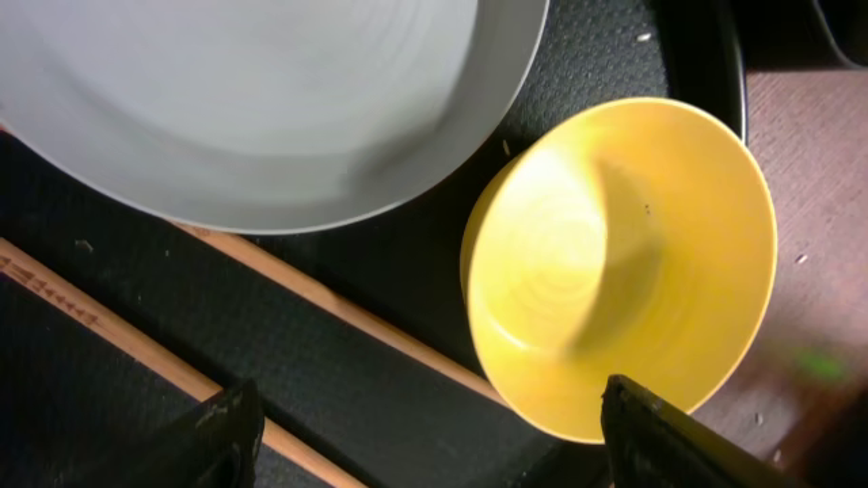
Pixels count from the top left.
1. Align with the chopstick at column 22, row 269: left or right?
left
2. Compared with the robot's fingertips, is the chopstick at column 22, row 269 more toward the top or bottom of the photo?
top
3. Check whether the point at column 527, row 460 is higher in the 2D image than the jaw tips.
no
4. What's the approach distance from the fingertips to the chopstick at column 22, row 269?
2.1 in
